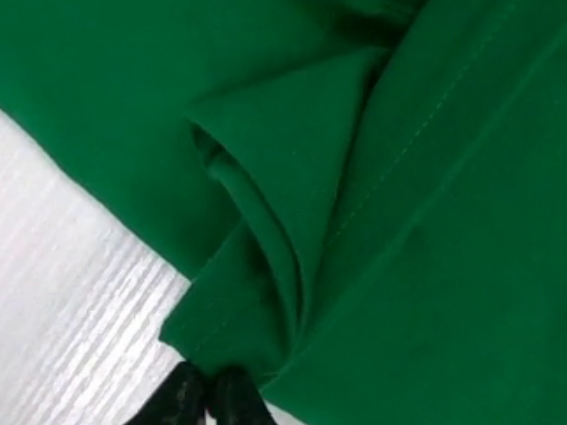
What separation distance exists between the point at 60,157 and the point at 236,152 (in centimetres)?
6.1

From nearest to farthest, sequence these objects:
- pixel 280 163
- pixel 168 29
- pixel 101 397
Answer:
1. pixel 280 163
2. pixel 168 29
3. pixel 101 397

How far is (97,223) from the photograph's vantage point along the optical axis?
206mm

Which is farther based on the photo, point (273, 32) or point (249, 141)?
point (273, 32)

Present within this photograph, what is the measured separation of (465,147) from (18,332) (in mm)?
143

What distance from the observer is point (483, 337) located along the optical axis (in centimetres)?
20.1

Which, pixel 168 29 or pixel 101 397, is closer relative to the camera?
pixel 168 29

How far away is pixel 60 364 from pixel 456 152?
0.438 ft

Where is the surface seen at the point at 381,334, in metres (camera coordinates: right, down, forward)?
(0.029, 0.036, 0.201)

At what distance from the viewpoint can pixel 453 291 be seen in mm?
200

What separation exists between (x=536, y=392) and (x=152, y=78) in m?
0.142

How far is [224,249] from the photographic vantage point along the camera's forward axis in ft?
0.550

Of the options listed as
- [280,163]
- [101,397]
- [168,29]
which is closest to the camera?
[280,163]

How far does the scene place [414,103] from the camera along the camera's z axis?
18.2 centimetres

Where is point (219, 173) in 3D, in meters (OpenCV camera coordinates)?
(-0.015, -0.009, 0.165)

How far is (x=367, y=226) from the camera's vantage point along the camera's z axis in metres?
0.184

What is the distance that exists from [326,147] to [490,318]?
72 millimetres

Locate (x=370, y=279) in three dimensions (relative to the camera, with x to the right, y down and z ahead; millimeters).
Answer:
(24, 19, 195)

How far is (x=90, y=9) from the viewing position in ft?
0.616

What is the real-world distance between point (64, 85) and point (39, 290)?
0.062 m

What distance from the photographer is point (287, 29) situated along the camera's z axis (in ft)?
0.629

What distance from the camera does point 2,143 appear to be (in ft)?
0.662

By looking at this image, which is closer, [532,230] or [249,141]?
[249,141]
